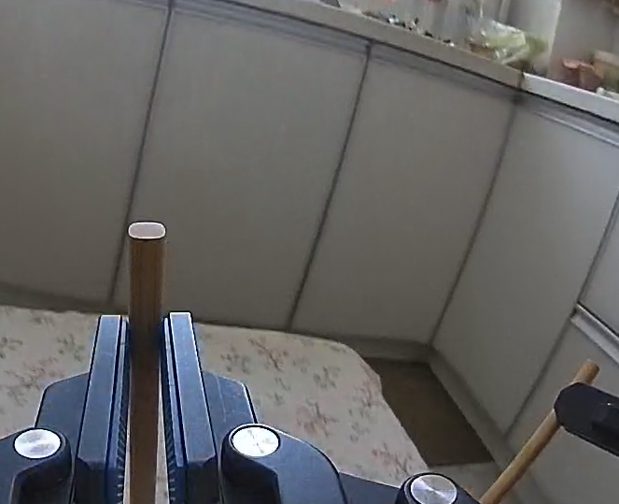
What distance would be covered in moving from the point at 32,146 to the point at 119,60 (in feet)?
0.781

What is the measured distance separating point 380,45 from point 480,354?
72.1 centimetres

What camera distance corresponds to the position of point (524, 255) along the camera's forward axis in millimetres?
1211

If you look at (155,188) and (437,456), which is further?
(437,456)

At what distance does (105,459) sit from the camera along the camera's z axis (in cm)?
7.9

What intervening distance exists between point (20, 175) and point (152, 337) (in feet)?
3.422

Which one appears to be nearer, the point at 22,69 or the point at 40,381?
the point at 40,381

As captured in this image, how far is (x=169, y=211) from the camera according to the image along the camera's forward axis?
3.694 ft

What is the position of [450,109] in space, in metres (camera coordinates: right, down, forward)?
(0.322, -0.298, 1.226)

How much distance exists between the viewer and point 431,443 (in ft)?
4.047

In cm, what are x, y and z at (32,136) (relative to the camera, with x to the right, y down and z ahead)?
(-51.9, -21.5, 98.2)

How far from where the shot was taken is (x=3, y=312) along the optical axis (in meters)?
0.618

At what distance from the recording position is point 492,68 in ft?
3.932

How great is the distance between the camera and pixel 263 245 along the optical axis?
1.220 metres

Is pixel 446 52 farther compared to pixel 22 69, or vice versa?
pixel 446 52

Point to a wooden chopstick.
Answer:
(143, 471)

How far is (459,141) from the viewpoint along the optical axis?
1.264 m

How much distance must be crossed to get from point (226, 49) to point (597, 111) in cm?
74.3
